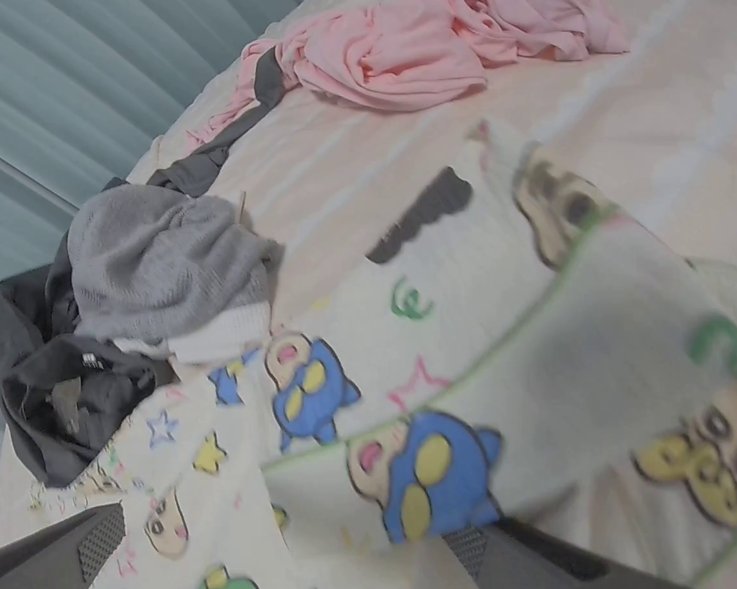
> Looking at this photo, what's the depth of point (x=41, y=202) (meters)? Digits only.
0.88
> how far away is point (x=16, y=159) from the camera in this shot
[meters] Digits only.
0.75
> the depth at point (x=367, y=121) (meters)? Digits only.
0.27
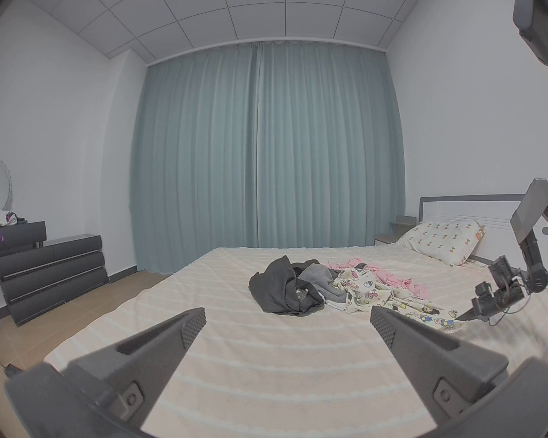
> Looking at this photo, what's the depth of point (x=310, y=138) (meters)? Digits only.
1.73
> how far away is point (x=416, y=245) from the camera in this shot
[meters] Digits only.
1.10
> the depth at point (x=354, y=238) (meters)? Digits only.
1.78
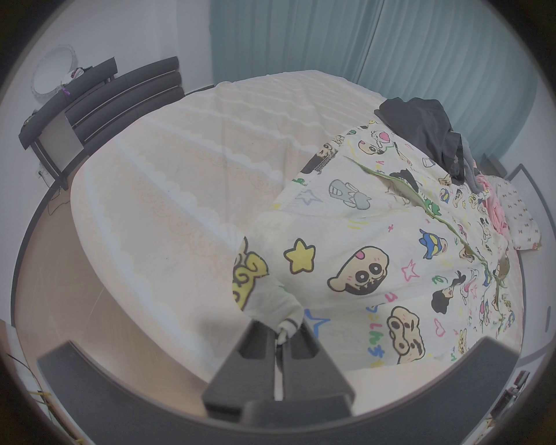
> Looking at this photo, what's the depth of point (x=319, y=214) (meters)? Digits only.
0.12
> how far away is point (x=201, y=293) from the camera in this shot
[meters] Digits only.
0.09
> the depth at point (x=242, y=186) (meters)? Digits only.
0.14
